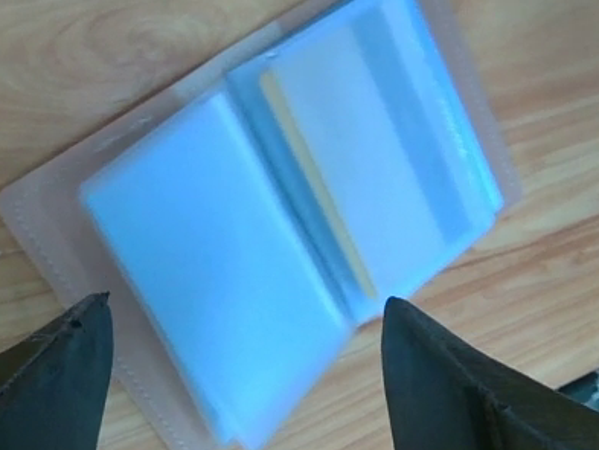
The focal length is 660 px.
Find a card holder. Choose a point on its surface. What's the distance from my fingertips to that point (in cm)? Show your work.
Where the fingertips would meet: at (244, 310), depth: about 14.9 cm
Card holder: at (278, 196), depth: about 20.4 cm
Forward = object depth - fingertip depth = 20.4 - 14.9 = 5.5 cm
Right of the fingertips: about 1.0 cm
Down from the fingertips: about -2.9 cm
Straight-line distance = sqrt(forward^2 + right^2 + down^2) = sqrt(5.5^2 + 1.0^2 + (-2.9)^2) = 6.3 cm
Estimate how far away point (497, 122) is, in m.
0.248
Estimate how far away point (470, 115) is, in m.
0.243
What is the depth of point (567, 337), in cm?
28.0
